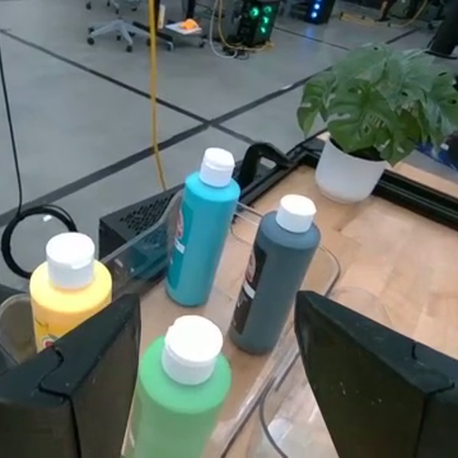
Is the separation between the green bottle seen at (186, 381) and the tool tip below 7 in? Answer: yes
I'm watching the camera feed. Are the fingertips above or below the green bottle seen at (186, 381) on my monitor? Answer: above
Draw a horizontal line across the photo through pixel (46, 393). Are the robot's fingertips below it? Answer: no
